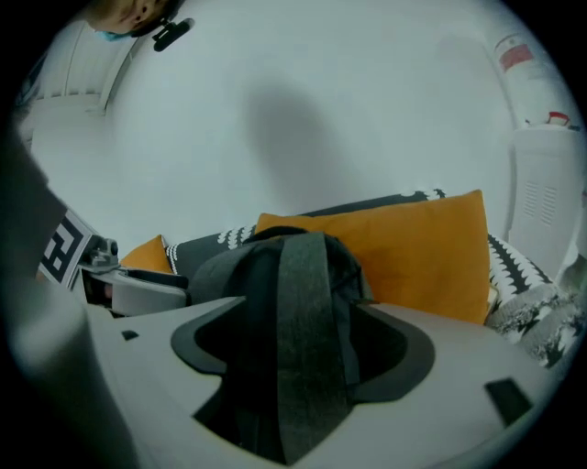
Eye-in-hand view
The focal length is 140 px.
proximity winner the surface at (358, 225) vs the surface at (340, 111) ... the surface at (358, 225)
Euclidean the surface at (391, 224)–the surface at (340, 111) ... 13.6 in
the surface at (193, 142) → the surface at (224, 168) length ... 8.5 in
